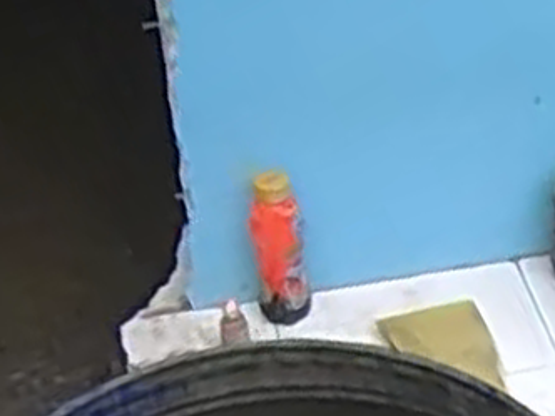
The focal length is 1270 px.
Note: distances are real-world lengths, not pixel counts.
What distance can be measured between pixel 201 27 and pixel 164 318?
0.376m

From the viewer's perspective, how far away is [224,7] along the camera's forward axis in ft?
4.889

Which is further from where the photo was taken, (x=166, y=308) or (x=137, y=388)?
(x=166, y=308)

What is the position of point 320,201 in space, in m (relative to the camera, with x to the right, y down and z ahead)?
(0.057, -0.009, 1.691)

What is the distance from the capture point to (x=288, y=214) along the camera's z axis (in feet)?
4.893

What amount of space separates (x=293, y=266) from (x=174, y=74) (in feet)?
0.879

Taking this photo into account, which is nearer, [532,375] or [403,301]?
[532,375]

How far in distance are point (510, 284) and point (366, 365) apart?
0.797 metres

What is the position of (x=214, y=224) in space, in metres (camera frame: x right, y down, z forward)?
(-0.079, 0.021, 1.637)

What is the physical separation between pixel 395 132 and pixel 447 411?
2.909ft

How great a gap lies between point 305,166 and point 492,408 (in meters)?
0.890

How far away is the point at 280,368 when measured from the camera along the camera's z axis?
2.800 ft

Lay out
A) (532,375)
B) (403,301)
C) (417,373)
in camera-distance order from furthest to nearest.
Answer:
(403,301) > (532,375) > (417,373)

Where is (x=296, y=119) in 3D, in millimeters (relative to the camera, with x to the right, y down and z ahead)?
(24, -112, 1615)

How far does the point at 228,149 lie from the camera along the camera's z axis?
1614 mm

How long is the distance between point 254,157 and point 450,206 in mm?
305

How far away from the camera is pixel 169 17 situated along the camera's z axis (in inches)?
57.45

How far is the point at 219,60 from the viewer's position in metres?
1.535

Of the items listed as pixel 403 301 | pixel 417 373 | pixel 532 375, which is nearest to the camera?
pixel 417 373

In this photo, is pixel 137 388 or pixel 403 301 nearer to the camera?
pixel 137 388

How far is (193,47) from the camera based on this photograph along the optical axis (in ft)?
4.946

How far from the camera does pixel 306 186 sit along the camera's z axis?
1.681 m

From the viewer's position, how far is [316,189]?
5.528ft
